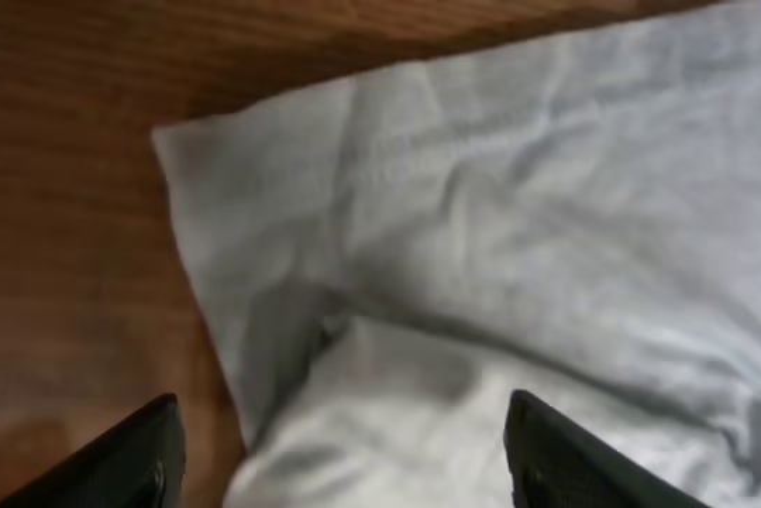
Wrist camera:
What up/down adjustment of the end effector, in its own frame, centers it on the sleeve @ [317, 184]? (in cm) Digits only. Use signs: + is down.
-4.2
Project the fingertip-to-sleeve @ [317, 184] vector onto the approach axis: how long is it? (in cm) Digits only.
2.8
